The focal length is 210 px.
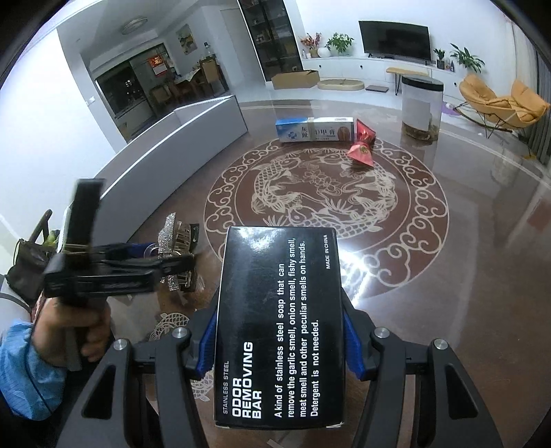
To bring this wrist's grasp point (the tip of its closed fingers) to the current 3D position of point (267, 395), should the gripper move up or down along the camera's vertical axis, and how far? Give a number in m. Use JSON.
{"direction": "down", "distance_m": 0.030}

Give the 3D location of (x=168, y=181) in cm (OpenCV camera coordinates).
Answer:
(-21.5, -10.9, 36.6)

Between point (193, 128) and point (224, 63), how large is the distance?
457.7 centimetres

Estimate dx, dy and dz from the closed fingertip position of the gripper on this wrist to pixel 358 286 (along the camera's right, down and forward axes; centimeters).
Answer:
(7.5, 1.1, 5.9)

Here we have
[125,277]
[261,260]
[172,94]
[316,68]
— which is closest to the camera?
[261,260]

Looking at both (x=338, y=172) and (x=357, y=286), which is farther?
(x=338, y=172)

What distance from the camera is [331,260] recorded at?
10.5cm

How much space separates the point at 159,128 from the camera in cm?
54.2

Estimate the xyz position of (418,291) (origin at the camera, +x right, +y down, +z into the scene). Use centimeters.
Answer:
(13.4, 5.2, 16.6)

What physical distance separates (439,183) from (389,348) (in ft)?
0.927

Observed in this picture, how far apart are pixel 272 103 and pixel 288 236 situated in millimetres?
642

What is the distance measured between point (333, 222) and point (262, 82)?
431.1 cm

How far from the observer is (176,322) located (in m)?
0.210

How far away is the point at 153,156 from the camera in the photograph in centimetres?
31.9

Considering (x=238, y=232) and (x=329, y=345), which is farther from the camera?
(x=238, y=232)

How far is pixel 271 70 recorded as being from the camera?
2.752 meters

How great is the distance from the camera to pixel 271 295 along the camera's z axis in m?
0.096

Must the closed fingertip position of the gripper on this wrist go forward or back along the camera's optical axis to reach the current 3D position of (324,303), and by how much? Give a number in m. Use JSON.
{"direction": "back", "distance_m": 0.035}

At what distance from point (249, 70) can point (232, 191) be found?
5.006 m

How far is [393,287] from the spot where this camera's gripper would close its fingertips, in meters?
0.118

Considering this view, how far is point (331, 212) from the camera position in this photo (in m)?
0.252

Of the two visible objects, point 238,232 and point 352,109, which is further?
point 352,109

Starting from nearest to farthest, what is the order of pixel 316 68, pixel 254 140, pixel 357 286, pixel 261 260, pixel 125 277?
pixel 261 260 < pixel 125 277 < pixel 357 286 < pixel 254 140 < pixel 316 68

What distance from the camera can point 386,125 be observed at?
357 millimetres

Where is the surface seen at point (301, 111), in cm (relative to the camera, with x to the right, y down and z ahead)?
(5.9, -32.8, 48.6)

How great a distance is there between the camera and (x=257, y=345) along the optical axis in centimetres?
8.3

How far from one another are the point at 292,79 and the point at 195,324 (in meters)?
3.141
